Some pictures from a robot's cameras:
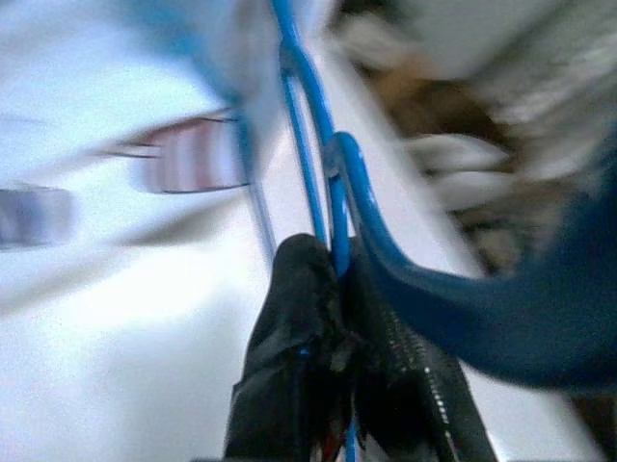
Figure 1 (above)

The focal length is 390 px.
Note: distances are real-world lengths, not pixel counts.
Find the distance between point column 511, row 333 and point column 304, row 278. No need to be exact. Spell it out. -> Four centimetres
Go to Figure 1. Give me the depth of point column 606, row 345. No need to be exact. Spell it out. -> Six centimetres
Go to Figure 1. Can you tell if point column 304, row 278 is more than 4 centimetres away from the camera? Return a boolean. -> True
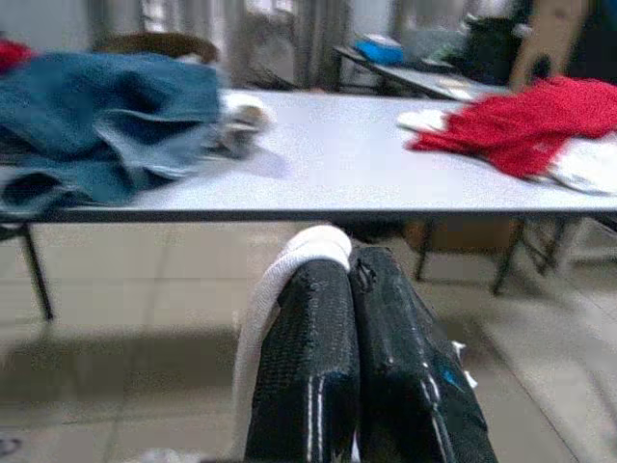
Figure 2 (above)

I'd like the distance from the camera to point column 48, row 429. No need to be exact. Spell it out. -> Ninety-two centimetres
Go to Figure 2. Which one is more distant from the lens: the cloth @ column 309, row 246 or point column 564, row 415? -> Point column 564, row 415
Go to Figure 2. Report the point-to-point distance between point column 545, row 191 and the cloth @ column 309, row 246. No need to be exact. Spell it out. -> Fifty-five centimetres
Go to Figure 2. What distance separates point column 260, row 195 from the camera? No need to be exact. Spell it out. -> Forty-five centimetres
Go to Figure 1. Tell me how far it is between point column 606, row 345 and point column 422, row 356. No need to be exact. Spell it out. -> Three centimetres
